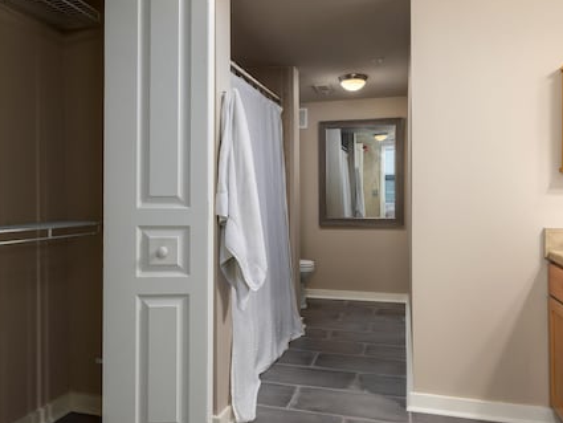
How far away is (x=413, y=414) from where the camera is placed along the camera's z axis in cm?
247

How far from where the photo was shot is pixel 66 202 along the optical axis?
94.6 inches

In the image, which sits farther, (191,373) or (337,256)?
(337,256)

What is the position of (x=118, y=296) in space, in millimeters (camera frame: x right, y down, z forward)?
(-653, 340, 1813)

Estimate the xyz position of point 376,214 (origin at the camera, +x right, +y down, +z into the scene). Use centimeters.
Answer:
(110, 3, 521)

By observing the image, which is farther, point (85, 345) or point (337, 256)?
point (337, 256)

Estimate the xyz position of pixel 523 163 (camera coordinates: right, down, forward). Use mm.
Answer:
(1286, -253, 2408)

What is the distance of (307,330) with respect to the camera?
4009 mm

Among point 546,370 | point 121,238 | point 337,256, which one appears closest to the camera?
point 121,238

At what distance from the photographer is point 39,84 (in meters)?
2.27

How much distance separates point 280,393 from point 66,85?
212cm

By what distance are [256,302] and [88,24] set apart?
183 cm

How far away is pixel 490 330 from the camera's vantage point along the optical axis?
2468 mm

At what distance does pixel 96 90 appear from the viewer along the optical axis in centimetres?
236

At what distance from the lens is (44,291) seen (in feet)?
7.59

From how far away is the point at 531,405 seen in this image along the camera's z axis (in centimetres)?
240

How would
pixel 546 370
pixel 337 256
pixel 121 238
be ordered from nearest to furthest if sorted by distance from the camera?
pixel 121 238 → pixel 546 370 → pixel 337 256

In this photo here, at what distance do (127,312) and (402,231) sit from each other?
3.86m

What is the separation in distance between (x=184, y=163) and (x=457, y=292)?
1.66 metres

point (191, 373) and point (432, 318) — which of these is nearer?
point (191, 373)

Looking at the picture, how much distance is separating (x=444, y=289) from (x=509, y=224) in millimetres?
490

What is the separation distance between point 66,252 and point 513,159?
7.96 feet

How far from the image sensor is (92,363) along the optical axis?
242 centimetres
